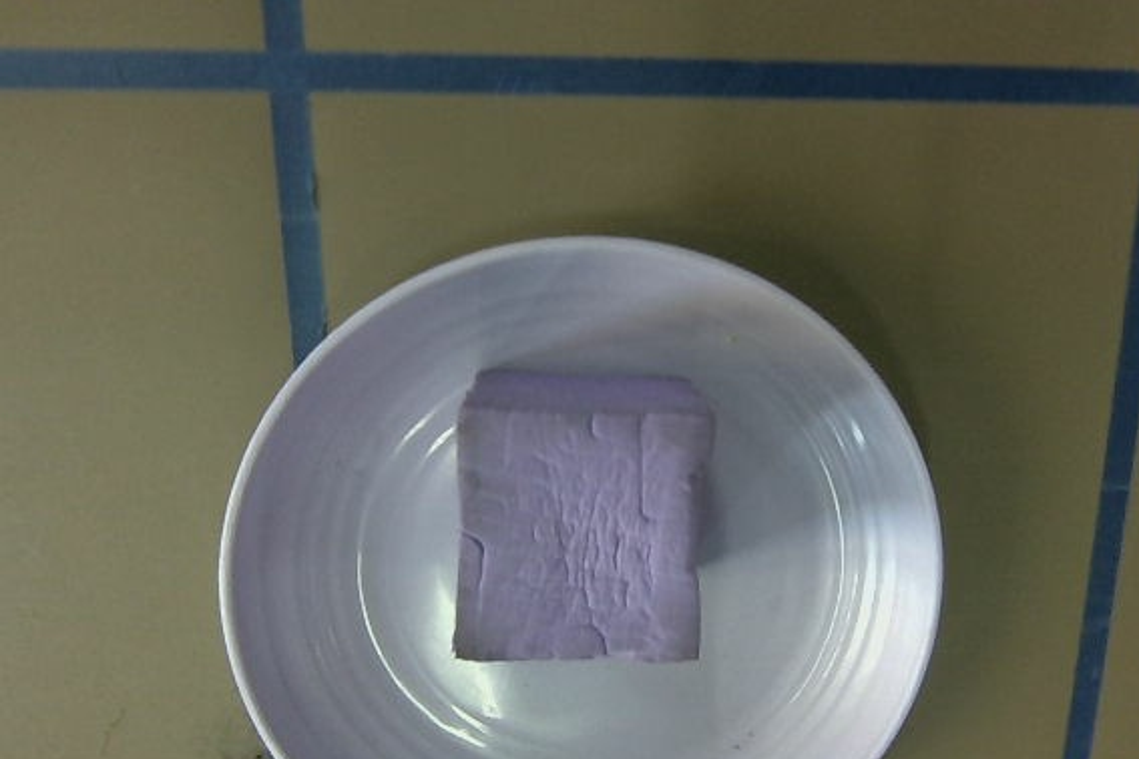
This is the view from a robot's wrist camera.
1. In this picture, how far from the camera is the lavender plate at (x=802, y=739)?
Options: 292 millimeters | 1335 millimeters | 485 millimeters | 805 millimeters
292 millimeters
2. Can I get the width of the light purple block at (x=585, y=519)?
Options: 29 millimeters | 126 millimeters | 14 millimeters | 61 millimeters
61 millimeters
